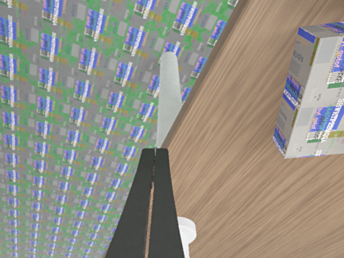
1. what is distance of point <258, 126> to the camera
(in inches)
11.7 inches
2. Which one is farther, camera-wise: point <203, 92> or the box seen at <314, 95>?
point <203, 92>
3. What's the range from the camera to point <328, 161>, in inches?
13.6 inches
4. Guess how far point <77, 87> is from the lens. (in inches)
50.8 inches
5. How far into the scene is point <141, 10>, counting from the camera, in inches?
41.1 inches
